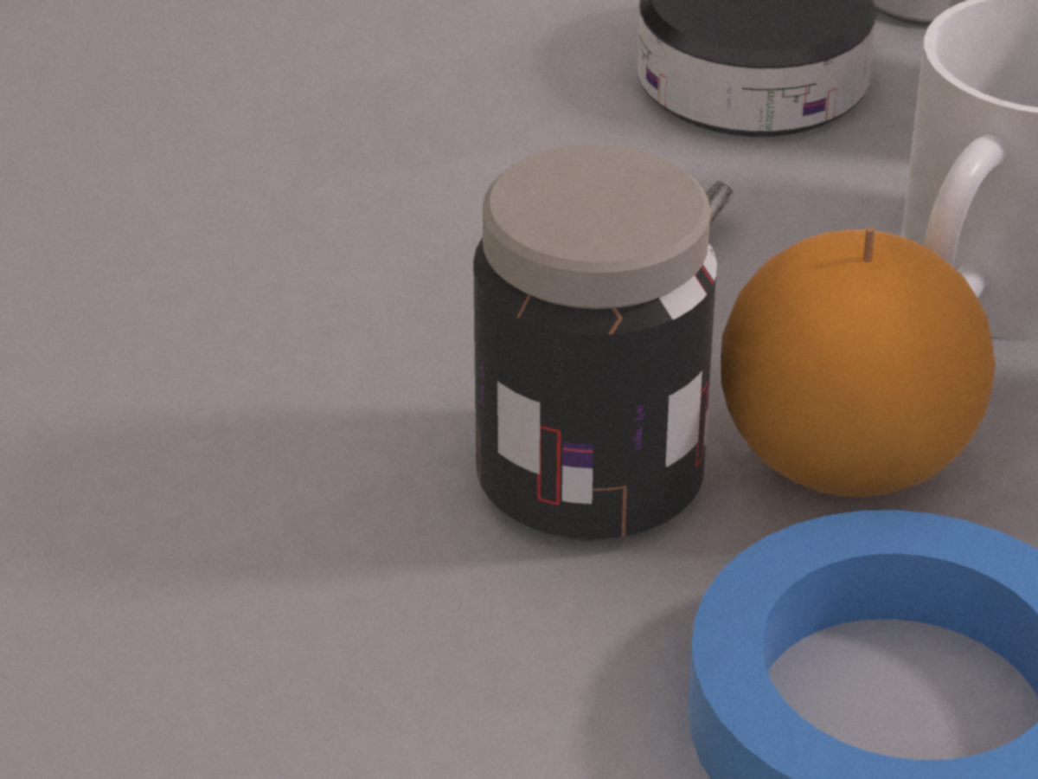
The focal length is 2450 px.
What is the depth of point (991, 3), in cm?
78.0
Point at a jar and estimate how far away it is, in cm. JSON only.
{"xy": [592, 341], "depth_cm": 64.8}
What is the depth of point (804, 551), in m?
0.659
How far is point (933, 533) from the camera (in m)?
0.665
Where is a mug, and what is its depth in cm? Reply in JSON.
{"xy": [981, 157], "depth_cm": 72.4}
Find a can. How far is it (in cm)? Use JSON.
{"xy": [756, 61], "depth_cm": 84.9}
